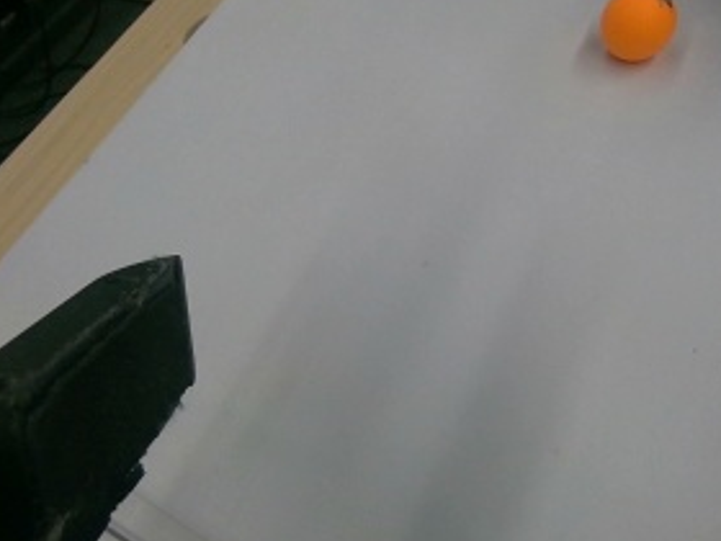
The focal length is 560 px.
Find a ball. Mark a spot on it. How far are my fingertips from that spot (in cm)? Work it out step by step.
Where the fingertips would meet: pixel (462, 277), depth ~ 11.4 cm
Ball: pixel (639, 21), depth ~ 29.7 cm
Forward = object depth - fingertip depth = 29.7 - 11.4 = 18.3 cm
Right of the fingertips ~ 11.0 cm
Down from the fingertips ~ -12.4 cm
Straight-line distance = sqrt(forward**2 + right**2 + down**2) = sqrt(18.3**2 + 11.0**2 + (-12.4)**2) = 24.7 cm
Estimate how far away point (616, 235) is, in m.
0.27
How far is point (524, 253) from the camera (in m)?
0.28
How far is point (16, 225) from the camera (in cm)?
38.1
